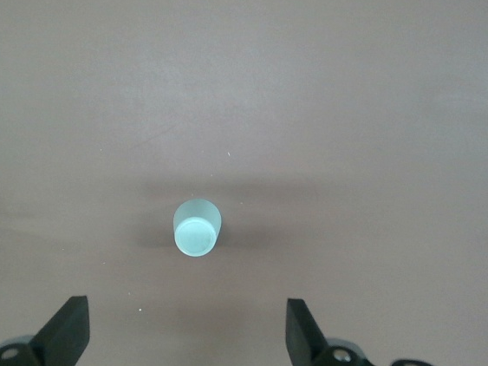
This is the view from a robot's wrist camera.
the pale mint-green tapered tumbler along-axis distance ahead of gripper:
284 millimeters
